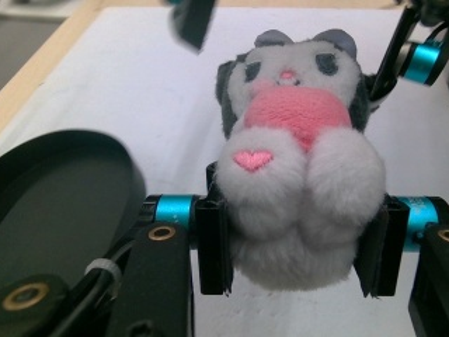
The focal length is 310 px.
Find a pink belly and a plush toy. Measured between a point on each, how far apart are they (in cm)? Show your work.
Pink belly: pixel (300, 108), depth: about 8.1 cm
Plush toy: pixel (300, 173), depth: about 7.0 cm
Gap in the image plane: about 1.7 cm
Depth gap = 8.1 - 7.0 = 1.1 cm
Distance = sqrt(gap in the image plane^2 + depth gap^2) = sqrt(1.7^2 + 1.1^2) = 2.0 cm
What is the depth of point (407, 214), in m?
0.074
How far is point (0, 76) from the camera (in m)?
1.522
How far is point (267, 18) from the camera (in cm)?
44.5
